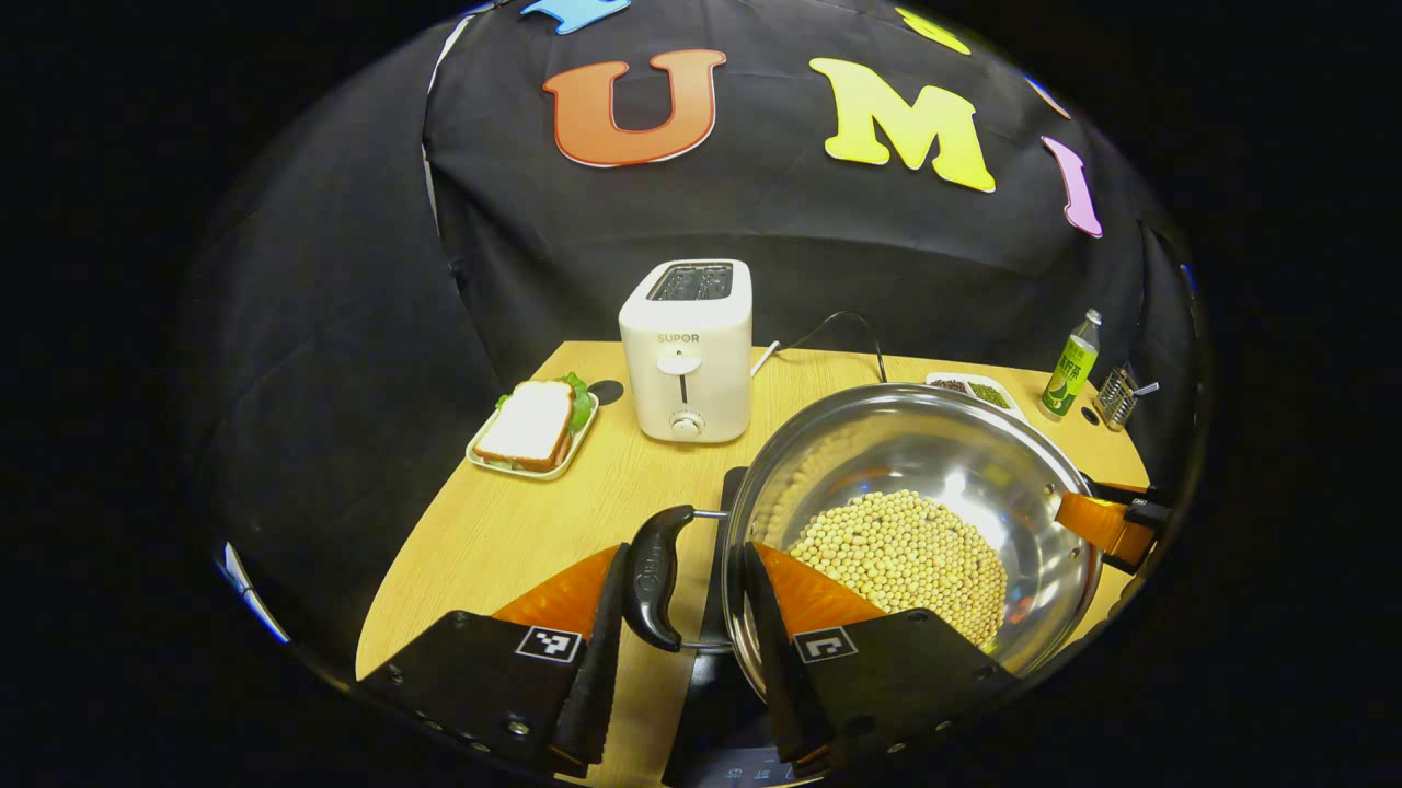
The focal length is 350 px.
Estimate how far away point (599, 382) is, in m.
0.452
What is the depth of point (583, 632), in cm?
7.4
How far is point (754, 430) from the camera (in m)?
0.370
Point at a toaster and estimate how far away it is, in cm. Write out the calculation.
Position in the image: (687, 349)
Opposite edges: (624, 351), (751, 351)
Apparent size = 751 - 624 = 127 px
Real size ≈ 10.7 cm
Depth = focal length * real size / apparent size = 350 * 10.7 / 127 = 29.5 cm
